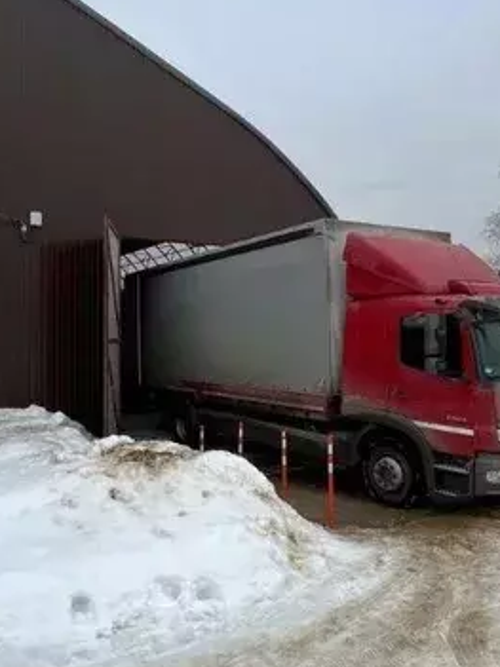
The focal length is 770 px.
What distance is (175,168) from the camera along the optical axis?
1689cm

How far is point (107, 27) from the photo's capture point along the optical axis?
15906 mm

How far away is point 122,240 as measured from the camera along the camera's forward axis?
1696 cm

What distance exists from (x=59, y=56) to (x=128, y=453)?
10.4m

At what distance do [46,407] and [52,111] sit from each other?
5885 millimetres

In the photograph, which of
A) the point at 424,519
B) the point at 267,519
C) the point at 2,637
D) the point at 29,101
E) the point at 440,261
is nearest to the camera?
the point at 2,637

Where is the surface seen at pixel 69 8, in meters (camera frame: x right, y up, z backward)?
(-3.71, 6.66, -15.46)

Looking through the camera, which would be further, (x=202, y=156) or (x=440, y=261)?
(x=202, y=156)

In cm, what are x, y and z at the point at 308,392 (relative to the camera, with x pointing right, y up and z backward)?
(79, -80, -1081)

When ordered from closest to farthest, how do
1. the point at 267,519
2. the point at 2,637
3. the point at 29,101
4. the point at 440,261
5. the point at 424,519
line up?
the point at 2,637, the point at 267,519, the point at 424,519, the point at 440,261, the point at 29,101

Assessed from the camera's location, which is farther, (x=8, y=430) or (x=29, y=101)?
(x=29, y=101)

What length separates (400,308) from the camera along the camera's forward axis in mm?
9577

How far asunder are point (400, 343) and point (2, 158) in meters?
9.00

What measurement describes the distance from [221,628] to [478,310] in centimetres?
521

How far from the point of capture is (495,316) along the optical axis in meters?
9.06

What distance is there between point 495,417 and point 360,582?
3117mm

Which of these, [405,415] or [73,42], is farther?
[73,42]

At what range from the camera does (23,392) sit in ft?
48.3

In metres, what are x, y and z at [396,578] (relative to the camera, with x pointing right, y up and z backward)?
(1.20, -2.03, -6.59)

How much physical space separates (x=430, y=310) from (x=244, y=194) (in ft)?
31.9

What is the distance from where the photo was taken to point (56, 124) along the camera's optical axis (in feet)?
49.7

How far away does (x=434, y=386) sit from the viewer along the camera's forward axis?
908 cm

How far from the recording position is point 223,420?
13.4m
